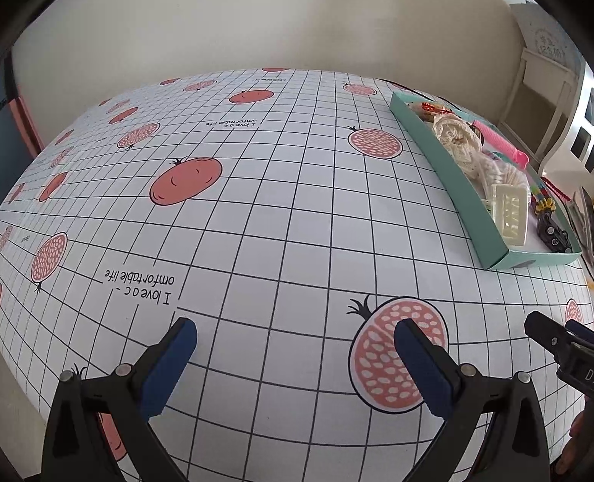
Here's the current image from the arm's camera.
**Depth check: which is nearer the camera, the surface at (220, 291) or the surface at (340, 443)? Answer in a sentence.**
The surface at (340, 443) sits closer.

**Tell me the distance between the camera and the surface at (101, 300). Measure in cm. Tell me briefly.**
Somewhere near 12.0 cm.

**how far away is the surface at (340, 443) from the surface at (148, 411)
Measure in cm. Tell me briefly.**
Approximately 8.9 cm.

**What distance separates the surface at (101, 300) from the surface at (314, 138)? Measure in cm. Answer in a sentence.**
I get 24.7 cm.

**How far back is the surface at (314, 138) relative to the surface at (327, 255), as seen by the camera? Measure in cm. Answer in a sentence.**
The gap is 8.6 cm.

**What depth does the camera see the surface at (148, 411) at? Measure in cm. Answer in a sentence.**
Its depth is about 5.0 cm.

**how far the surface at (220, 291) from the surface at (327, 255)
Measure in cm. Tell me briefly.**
About 7.0 cm.

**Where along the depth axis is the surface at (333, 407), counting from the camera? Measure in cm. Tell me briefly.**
Estimated at 9.4 cm.

